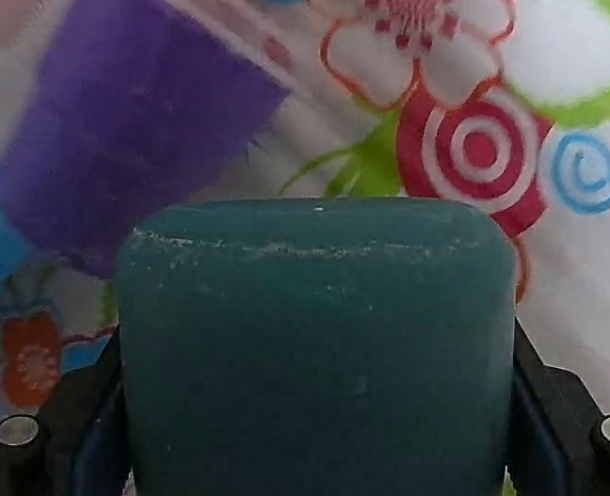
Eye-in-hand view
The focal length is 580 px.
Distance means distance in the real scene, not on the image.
Q: distance between the spot at (600, 2) and the spot at (255, 358)? Roughly is fine.
18 centimeters
what is distance of the dark teal cup at (314, 427) to the camera
Roughly is fine.
8 centimeters
Camera distance of the spot at (4, 353)? Roughly is fine.
19 centimeters
Compute the norm of the vector from the dark teal cup at (314, 427) to the spot at (4, 353). Roughly is fine.
16 centimeters
How far away from the viewer does the spot at (24, 184) sit? Roughly is fine.
14 centimeters
From the camera, how far is the spot at (600, 2)? Roughly is fine.
17 centimeters
